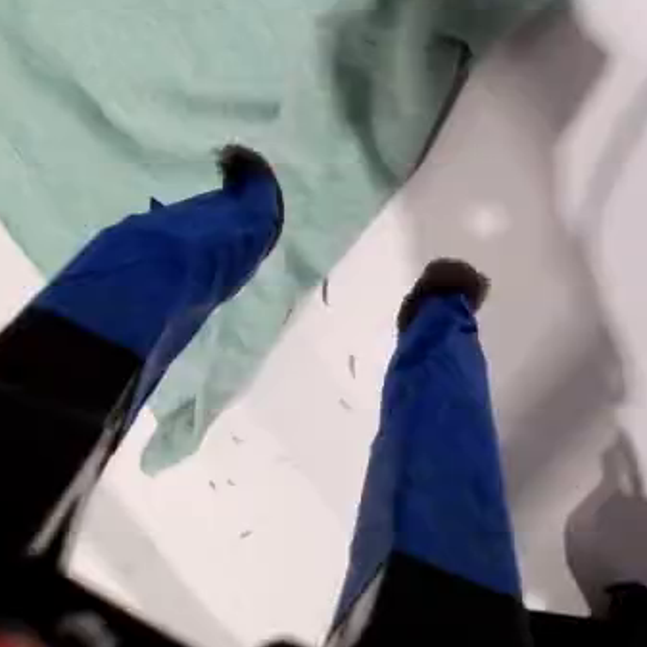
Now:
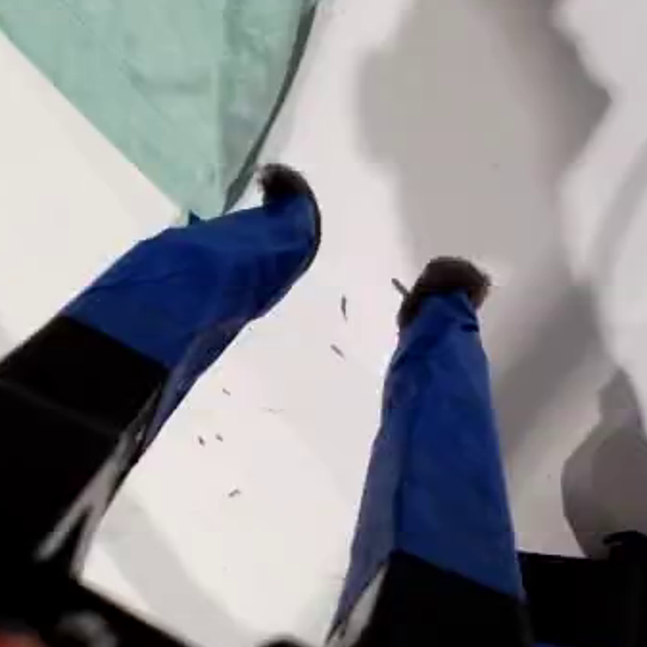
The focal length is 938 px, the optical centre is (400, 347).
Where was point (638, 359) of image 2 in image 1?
[638, 424]
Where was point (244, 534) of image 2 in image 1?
[257, 572]
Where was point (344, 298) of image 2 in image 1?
[352, 357]
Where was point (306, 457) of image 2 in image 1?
[316, 503]
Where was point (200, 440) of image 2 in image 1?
[212, 484]
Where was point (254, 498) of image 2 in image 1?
[265, 539]
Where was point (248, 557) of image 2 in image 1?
[261, 593]
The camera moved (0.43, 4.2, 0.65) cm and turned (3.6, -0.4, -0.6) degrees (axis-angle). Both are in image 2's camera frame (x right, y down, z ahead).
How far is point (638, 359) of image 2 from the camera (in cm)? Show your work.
In image 1: (638, 424)
Lens distortion: small
Without the rotation = (638, 424) rotated by (-3.6, 0.4, 0.6) degrees = (646, 486)
Disparity in y = 486 − 359 = 127 px
Pixels from centre = 486 − 347 = 139 px
Depth = (focal length × move down − pixels from centre × move ahead) / disparity = (938 × 4.2 − 139 × 0.65) / 127 = (3939.6 − 90.35) / 127 = 3849.25 / 127 = 30.3 cm
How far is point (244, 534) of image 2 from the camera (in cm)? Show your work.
In image 1: (257, 572)
Lens distortion: small
Without the rotation = (257, 572) rotated by (-3.6, 0.4, 0.6) degrees = (259, 634)
Disparity in y = 634 − 534 = 100 px
Pixels from centre = 634 − 347 = 287 px
Depth = (focal length × move down − pixels from centre × move ahead) / disparity = (938 × 4.2 − 287 × 0.65) / 100 = (3939.6 − 186.55) / 100 = 3753.05 / 100 = 37.5 cm
